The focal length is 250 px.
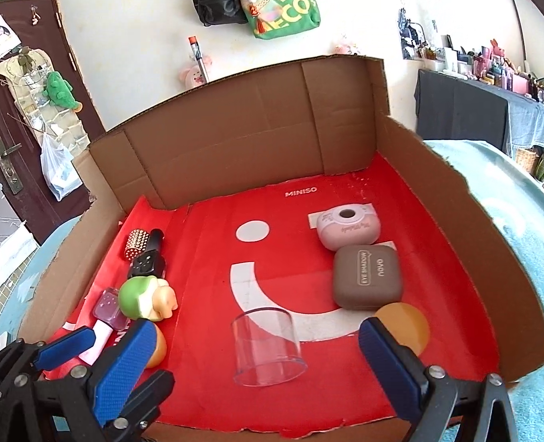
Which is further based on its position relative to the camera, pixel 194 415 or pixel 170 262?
pixel 170 262

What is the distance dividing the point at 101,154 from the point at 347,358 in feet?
1.13

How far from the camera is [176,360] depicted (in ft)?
0.47

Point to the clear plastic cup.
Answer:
(268, 346)

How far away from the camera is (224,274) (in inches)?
7.79

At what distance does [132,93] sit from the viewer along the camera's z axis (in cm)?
105.6

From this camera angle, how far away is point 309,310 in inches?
6.19

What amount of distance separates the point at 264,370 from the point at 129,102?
145.4 cm

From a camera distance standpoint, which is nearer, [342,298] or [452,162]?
[342,298]

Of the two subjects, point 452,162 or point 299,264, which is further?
point 452,162

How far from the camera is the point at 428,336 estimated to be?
105 mm

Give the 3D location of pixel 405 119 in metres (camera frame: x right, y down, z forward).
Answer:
(0.801, -0.625, 1.225)

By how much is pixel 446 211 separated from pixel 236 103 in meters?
0.21

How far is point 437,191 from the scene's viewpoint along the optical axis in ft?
0.48

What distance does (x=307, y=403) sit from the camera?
10.8 centimetres

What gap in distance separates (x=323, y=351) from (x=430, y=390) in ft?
0.28

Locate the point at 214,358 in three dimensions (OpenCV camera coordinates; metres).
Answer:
(-0.037, 0.091, 0.141)

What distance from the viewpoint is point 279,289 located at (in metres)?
0.17
